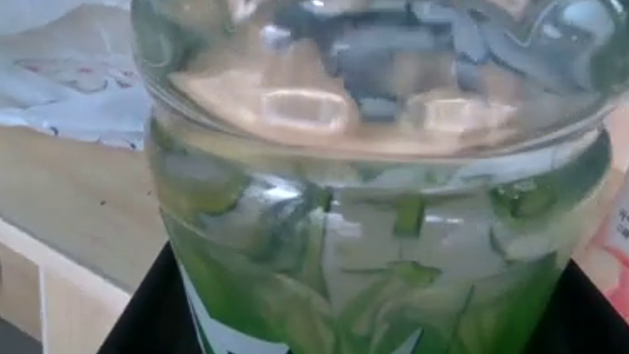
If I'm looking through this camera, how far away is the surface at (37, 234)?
13.1 inches.
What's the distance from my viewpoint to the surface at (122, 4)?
24.7 inches.
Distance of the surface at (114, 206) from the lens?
14.5 inches.
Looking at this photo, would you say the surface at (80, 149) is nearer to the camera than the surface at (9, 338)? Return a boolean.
True
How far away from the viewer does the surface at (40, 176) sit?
15.0 inches.
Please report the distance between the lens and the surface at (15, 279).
50.8 inches.
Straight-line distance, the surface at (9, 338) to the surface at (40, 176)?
45.6 inches.
